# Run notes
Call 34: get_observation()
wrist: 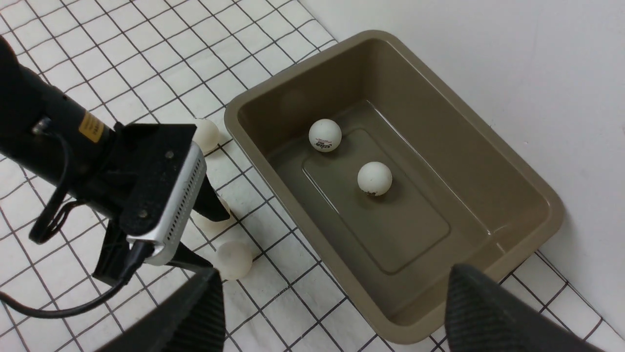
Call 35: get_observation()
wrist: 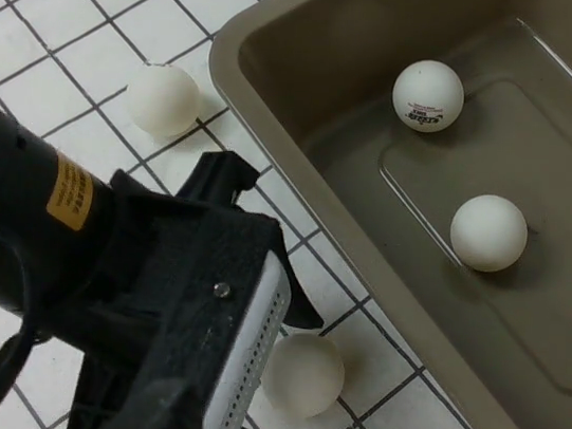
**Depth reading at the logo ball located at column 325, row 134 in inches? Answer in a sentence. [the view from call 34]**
Its depth is about 20.8in.

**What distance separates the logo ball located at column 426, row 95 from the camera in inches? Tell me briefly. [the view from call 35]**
Somewhere near 20.6in.

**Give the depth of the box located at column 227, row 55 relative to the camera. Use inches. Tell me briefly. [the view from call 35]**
Approximately 18.8in.

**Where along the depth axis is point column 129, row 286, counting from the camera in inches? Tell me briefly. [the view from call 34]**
About 18.3in from the camera.

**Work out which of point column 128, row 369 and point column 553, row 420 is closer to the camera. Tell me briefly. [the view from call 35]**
Looks like point column 128, row 369.

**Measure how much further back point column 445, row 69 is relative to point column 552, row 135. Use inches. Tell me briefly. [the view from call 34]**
Close to 3.0in.

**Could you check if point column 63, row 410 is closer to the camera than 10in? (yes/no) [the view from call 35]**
no

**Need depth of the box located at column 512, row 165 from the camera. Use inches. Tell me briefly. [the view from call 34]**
About 17.9in.

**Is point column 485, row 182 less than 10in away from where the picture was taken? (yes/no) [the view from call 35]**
no

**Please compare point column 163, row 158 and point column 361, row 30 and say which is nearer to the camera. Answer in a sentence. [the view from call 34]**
Point column 163, row 158 is closest.

